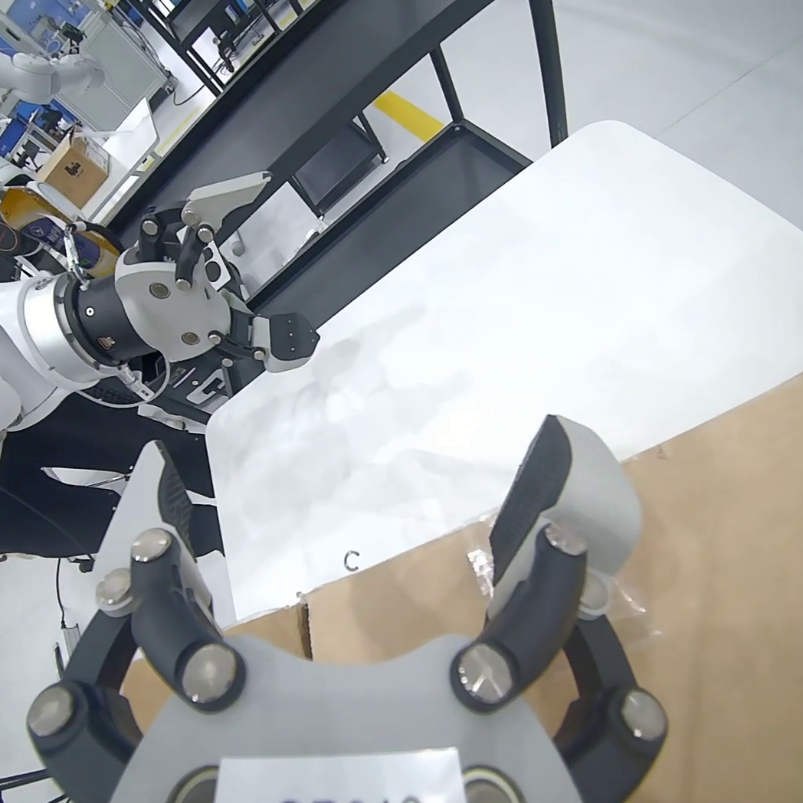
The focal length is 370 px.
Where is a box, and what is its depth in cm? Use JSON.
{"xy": [78, 167], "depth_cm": 104.0}
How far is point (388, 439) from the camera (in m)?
0.360
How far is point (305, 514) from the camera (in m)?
0.377
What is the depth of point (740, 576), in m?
0.094
